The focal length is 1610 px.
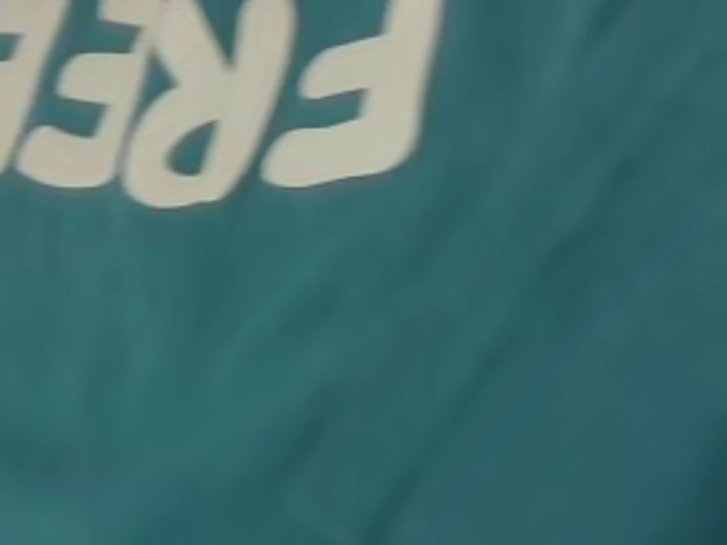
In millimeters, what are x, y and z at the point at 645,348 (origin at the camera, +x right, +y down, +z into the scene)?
(44, 12, 260)

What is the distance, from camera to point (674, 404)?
252 millimetres

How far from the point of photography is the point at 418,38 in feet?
1.05

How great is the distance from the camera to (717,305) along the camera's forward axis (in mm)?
256

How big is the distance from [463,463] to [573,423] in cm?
2.0

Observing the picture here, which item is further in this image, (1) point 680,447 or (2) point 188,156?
(2) point 188,156

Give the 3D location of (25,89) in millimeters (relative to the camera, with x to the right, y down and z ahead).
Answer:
(-81, -44, 385)

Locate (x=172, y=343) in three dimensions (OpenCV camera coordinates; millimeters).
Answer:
(-38, 14, 320)

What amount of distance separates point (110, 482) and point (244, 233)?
5.6 centimetres

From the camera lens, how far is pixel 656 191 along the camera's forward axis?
272mm

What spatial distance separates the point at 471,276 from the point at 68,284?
10.1 centimetres

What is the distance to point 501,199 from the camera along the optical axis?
0.29 metres

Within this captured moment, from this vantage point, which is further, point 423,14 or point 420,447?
point 423,14

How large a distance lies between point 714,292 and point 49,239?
157 mm

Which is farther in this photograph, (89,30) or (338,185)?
(89,30)

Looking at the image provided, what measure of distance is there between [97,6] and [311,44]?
73mm

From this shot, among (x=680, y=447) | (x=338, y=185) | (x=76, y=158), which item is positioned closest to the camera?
(x=680, y=447)

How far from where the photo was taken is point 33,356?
34.1 cm

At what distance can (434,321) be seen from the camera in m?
0.29

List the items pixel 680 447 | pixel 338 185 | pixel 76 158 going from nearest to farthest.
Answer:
1. pixel 680 447
2. pixel 338 185
3. pixel 76 158

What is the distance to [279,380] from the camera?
299 mm

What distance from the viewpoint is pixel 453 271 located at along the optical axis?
0.29m

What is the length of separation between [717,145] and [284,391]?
0.09 metres
